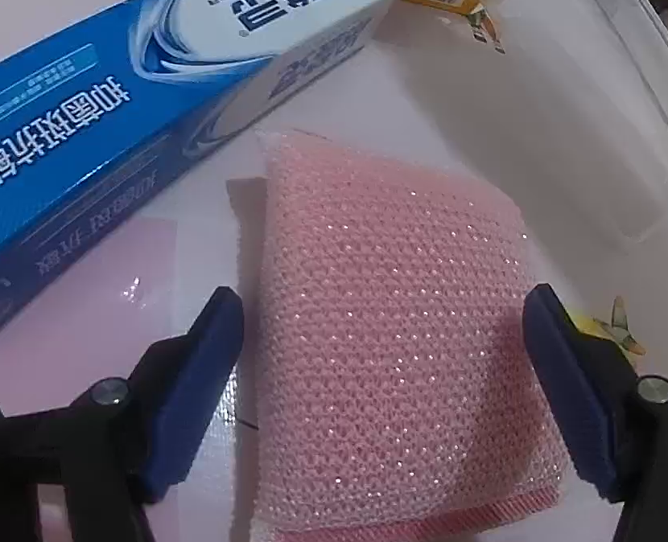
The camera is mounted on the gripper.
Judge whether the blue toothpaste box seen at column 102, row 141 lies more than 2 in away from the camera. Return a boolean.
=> True
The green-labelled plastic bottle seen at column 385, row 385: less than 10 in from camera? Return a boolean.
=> The camera can't see the green-labelled plastic bottle from here.
